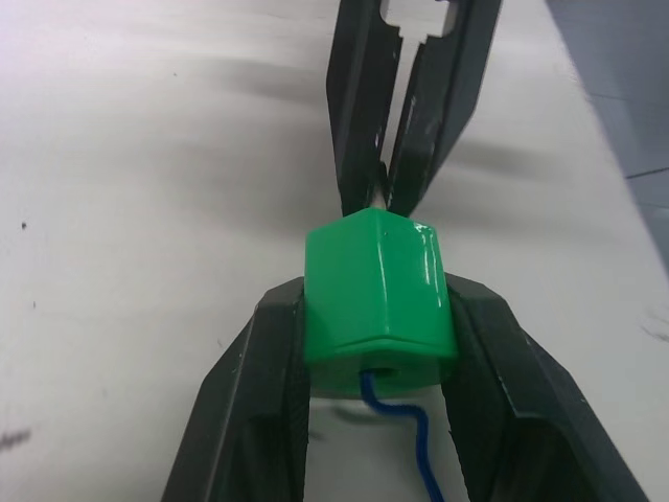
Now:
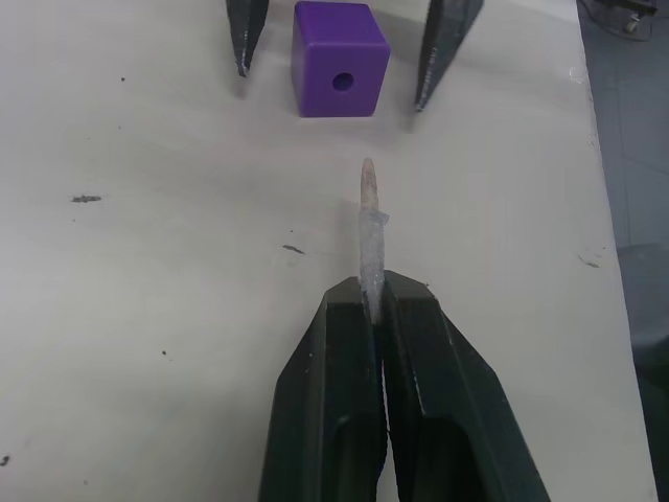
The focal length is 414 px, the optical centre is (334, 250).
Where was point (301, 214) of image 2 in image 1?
hidden
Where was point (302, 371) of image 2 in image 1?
on the gripper
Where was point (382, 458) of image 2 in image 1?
on the gripper
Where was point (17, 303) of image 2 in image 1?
out of view
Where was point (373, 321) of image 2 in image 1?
on the gripper
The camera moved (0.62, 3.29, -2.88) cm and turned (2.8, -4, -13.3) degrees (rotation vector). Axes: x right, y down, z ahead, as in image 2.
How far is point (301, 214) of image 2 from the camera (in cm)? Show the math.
In image 1: hidden, so can't triangulate
Depth ~ 12.3 cm
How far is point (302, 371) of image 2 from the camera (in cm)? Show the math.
In image 1: it moves with the camera, so can't triangulate
Depth ~ 6.8 cm
